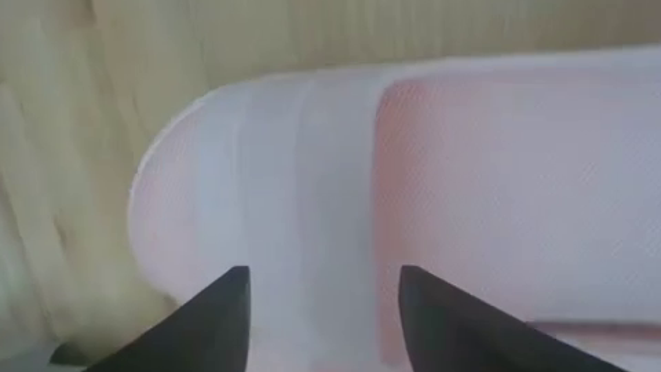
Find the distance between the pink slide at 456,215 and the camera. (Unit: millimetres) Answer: About 159 mm.
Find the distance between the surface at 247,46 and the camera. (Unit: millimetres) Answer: About 188 mm.
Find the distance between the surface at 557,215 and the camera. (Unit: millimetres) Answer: About 153 mm.
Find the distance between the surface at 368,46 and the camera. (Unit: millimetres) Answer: About 174 mm.
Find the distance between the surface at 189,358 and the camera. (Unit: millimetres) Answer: About 59 mm.
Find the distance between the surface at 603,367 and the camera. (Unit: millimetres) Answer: About 63 mm.
